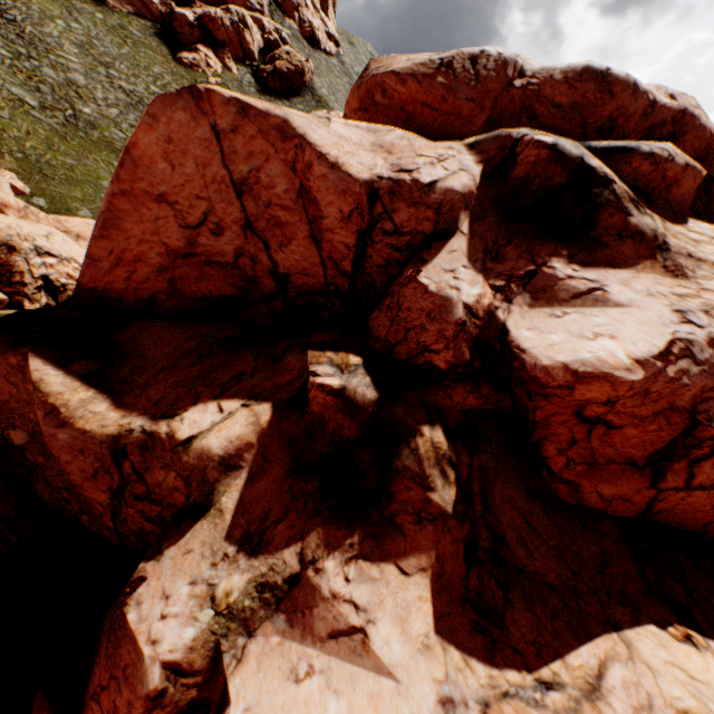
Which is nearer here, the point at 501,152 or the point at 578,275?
the point at 578,275

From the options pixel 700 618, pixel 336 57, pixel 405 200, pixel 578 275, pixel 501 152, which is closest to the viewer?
pixel 700 618

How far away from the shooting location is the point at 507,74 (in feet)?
73.0

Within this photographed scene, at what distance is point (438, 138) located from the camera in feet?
78.5

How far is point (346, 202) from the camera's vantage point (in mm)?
17500

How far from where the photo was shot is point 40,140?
98.1ft

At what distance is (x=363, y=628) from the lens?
11008 mm

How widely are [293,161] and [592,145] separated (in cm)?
1562

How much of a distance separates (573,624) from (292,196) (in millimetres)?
20527

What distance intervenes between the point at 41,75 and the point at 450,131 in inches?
1516

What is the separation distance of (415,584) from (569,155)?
20.1 m

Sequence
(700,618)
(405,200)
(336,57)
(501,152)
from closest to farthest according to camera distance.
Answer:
(700,618)
(405,200)
(501,152)
(336,57)

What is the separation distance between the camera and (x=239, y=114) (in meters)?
17.7

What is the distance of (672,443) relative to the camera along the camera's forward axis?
1257cm

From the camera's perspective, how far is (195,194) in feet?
60.1

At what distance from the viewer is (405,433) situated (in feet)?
45.2

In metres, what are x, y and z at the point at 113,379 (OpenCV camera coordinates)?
(-10.49, 0.98, 15.36)

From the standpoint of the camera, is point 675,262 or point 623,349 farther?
point 675,262

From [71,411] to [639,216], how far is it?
2626 centimetres

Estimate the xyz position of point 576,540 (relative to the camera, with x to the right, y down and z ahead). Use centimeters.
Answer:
(784, 656, 1277)

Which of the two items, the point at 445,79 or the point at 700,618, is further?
the point at 445,79

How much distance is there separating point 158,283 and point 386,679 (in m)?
20.1

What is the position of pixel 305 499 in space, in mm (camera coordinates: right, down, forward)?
(-1997, 5475, 13742)
